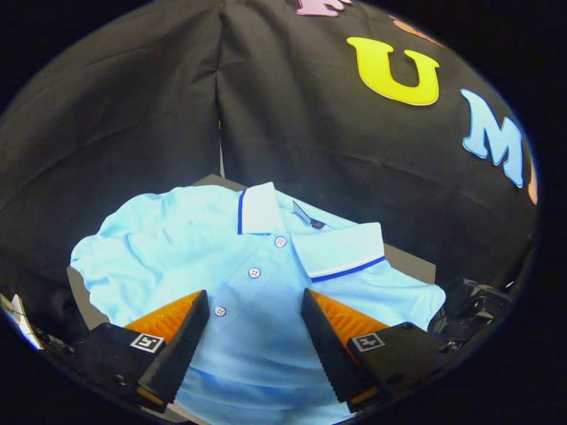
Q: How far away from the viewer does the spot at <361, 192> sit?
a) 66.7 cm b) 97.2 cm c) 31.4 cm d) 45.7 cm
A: a
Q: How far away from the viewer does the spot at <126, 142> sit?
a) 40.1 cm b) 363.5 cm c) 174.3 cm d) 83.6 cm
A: a
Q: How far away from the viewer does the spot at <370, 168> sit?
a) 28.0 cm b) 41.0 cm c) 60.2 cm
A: c
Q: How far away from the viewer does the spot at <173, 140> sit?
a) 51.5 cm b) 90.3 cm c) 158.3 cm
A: a
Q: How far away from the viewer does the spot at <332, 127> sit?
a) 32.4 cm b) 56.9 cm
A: b
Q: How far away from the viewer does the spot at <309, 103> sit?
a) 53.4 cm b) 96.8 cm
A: a
